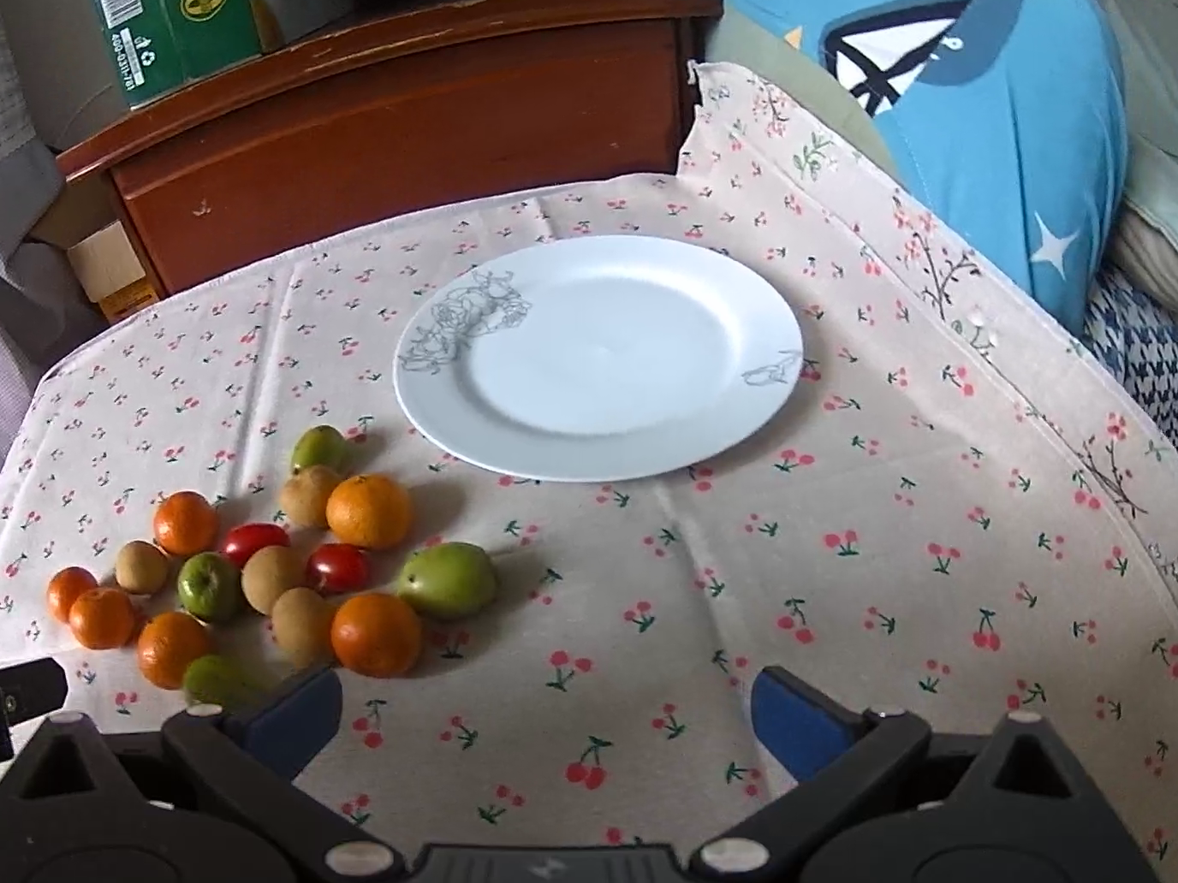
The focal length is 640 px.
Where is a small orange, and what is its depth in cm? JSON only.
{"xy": [376, 631], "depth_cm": 20.4}
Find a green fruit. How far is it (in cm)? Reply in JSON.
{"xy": [448, 581], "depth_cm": 21.7}
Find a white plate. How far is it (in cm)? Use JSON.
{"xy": [595, 357], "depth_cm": 31.2}
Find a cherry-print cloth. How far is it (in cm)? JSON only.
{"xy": [961, 530], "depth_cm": 22.0}
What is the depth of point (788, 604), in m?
0.214
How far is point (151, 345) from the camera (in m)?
0.403
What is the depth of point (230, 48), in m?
0.292
